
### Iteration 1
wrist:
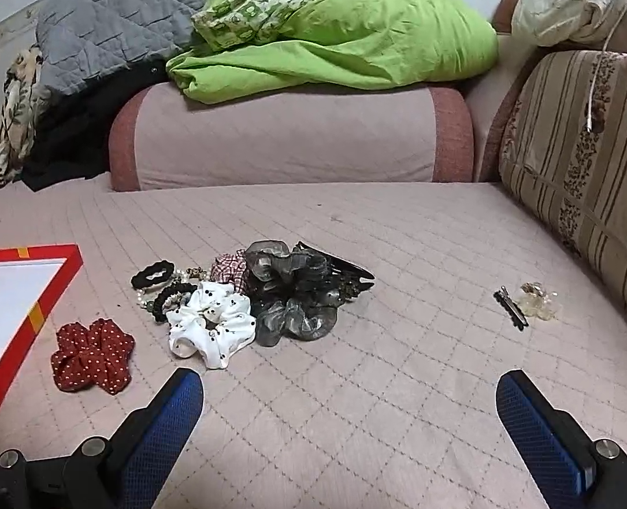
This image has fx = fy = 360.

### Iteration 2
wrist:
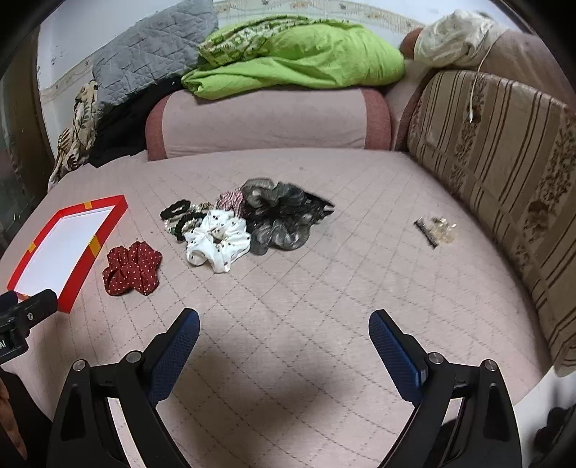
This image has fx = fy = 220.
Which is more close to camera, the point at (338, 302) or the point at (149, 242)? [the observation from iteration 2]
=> the point at (338, 302)
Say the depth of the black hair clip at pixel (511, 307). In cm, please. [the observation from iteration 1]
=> approximately 34.6 cm

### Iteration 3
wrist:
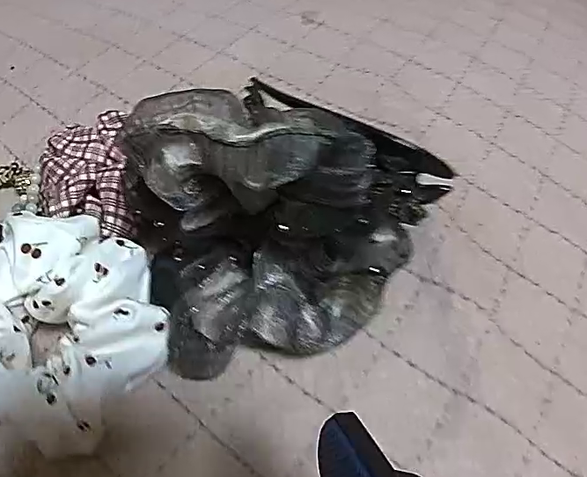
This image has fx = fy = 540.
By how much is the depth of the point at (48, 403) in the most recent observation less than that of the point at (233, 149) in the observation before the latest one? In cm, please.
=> 44.7 cm

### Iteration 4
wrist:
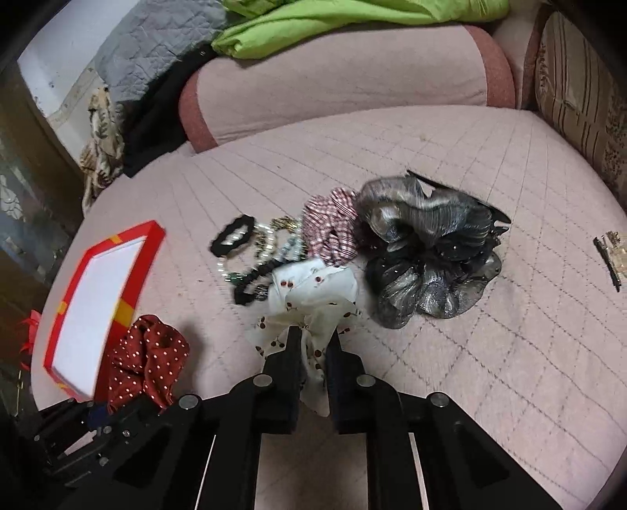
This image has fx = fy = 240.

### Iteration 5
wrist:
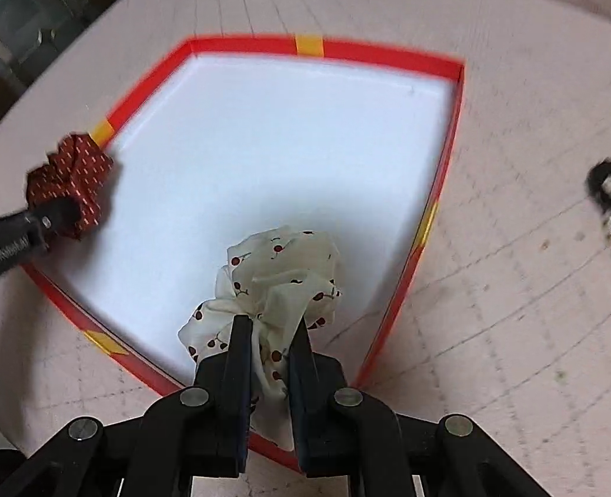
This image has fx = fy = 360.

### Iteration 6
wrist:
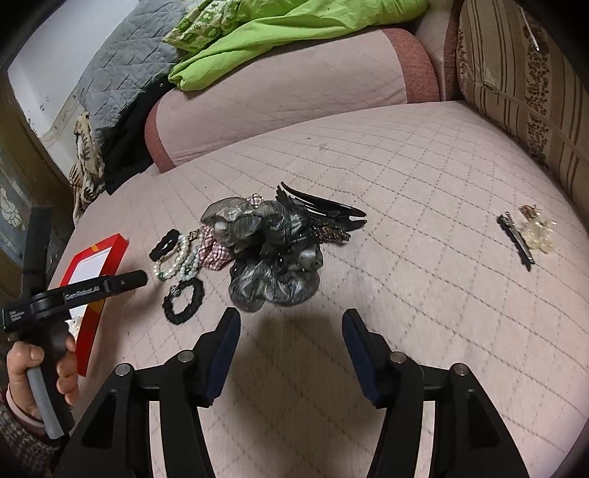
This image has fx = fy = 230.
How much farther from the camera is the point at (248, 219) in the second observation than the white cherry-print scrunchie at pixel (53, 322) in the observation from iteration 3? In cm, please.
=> 11.8 cm
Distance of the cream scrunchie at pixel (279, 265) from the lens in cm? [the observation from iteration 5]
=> approximately 11.9 cm
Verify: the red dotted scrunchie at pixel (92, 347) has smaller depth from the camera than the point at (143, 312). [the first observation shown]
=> yep
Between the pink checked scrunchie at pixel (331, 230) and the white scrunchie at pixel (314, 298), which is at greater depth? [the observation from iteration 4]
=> the pink checked scrunchie
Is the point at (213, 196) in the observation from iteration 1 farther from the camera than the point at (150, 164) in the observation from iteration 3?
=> yep
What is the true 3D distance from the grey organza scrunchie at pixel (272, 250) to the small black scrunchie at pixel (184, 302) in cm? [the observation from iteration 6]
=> approximately 13.7 cm
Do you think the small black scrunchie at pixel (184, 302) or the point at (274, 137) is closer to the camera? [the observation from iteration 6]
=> the small black scrunchie at pixel (184, 302)
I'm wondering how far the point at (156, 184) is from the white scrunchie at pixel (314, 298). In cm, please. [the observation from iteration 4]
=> approximately 52.7 cm
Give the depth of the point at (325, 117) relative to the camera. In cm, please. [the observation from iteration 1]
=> approximately 65.3 cm
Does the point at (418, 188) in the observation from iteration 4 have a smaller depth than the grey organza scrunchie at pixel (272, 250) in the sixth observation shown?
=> yep
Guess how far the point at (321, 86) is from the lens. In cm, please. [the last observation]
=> approximately 38.1 cm
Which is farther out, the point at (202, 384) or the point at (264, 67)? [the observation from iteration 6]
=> the point at (264, 67)
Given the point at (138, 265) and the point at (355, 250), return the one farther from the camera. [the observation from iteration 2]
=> the point at (355, 250)
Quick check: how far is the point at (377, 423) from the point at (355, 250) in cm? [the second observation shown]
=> approximately 21.3 cm
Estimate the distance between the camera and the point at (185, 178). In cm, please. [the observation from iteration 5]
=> approximately 23.8 cm
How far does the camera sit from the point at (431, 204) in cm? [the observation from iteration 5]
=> approximately 17.2 cm
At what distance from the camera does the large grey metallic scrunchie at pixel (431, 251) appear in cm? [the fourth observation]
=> approximately 12.7 cm
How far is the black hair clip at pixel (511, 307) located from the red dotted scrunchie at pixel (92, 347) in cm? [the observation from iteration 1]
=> approximately 43.1 cm
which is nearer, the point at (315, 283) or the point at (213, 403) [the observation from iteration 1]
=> the point at (213, 403)
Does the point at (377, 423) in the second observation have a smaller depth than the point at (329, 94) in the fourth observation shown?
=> yep
